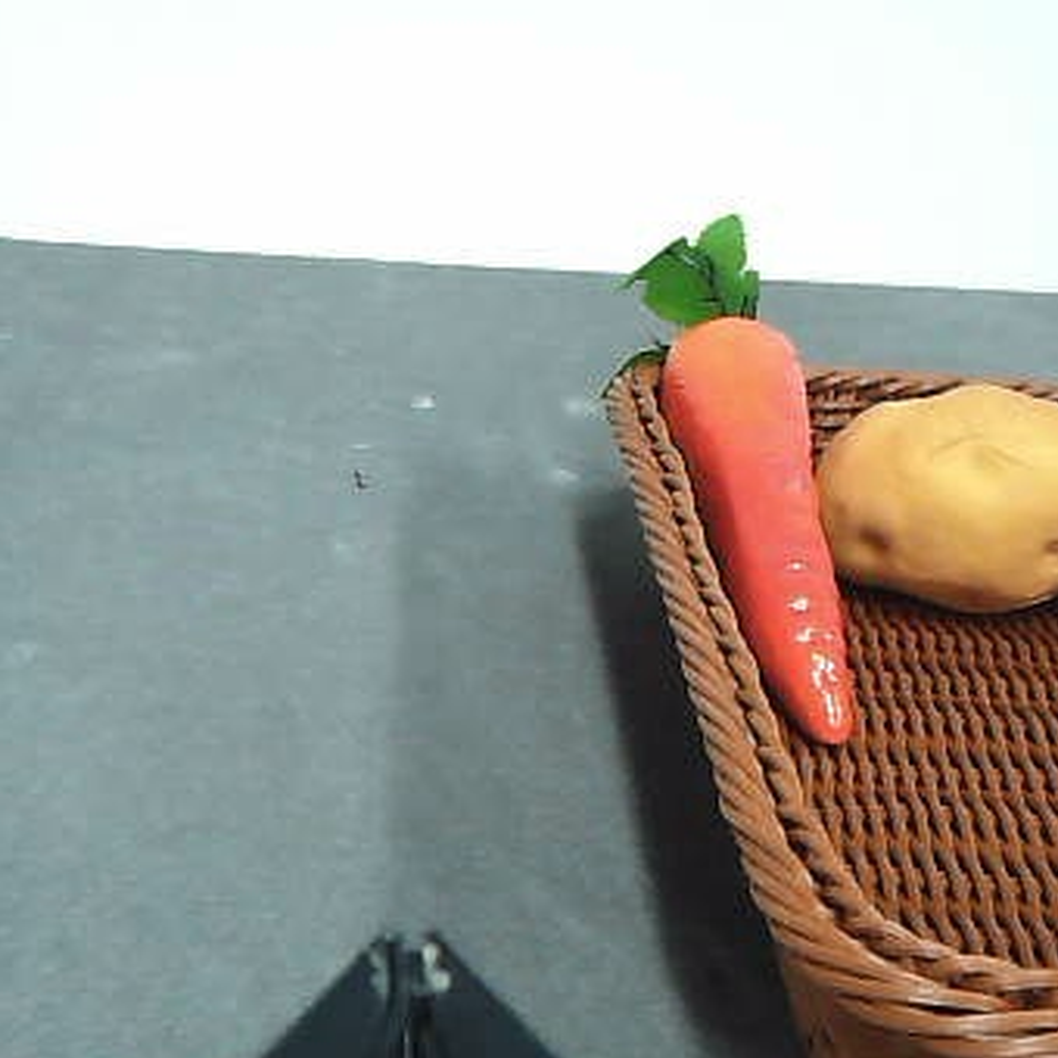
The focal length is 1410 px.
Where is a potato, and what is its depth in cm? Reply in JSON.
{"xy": [969, 499], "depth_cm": 38.3}
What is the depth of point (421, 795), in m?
0.346
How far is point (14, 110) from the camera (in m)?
0.689
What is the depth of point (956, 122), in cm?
72.2
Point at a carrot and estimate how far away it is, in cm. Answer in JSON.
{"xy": [735, 390], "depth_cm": 39.7}
